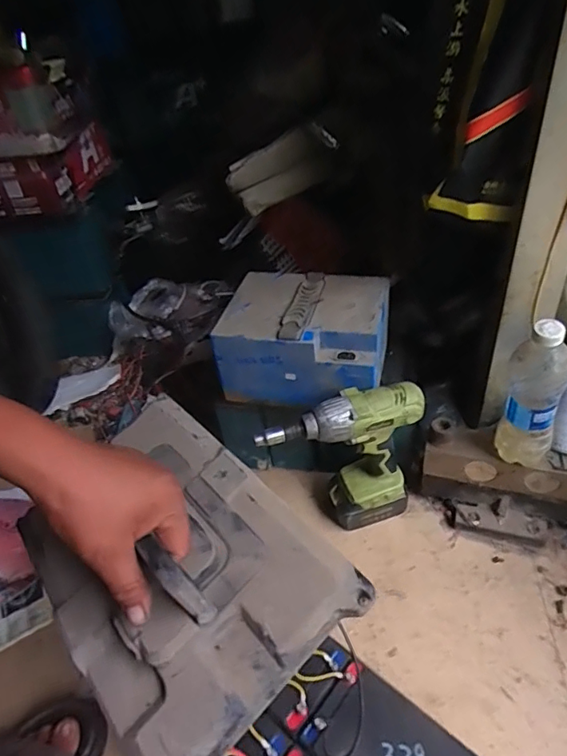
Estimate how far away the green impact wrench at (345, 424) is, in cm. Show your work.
Edges: (254, 443), (424, 397)
Actual span across the line of sight ≈ 25.0 cm
Apparent span = sqrt((424 - 254)^2 + (443 - 397)^2) = 176 px
Focal length ≈ 500 px
Depth = focal length * actual span / apparent span = 500 * 25.0 / 176 = 71.0 cm
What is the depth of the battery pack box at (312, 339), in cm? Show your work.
Edges: (211, 339), (387, 339)
Actual span across the line of sight ≈ 26.7 cm
Apparent span = 387 - 211 = 176 px
Depth = focal length * actual span / apparent span = 500 * 26.7 / 176 = 75.9 cm
